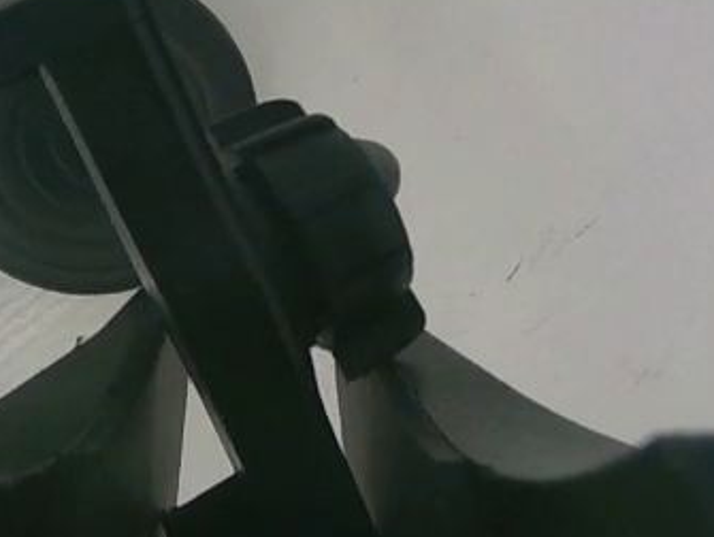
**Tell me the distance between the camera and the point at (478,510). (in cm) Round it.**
7 cm.

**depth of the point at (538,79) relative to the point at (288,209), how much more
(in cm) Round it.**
26 cm.

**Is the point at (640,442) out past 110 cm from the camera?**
Nope.

